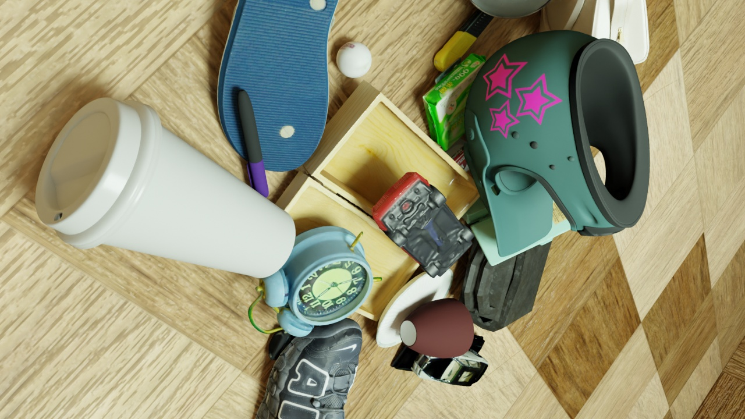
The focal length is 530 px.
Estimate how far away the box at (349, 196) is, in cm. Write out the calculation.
Opposite edges: (469, 175), (357, 313)
Real size across the view ≈ 22.8 cm
Size in the image = √((469 − 357)² + (313 − 175)²) = 178 px
Distance = focal length × real size ÷ size in the image = 530 × 22.8 ÷ 178 = 67.9 cm
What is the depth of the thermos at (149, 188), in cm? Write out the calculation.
Opposite edges: (37, 182), (294, 224)
Real size across the view ≈ 24.8 cm
Size in the image = √((294 − 37)² + (224 − 182)²) = 260 px
Distance = focal length × real size ÷ size in the image = 530 × 24.8 ÷ 260 = 50.6 cm
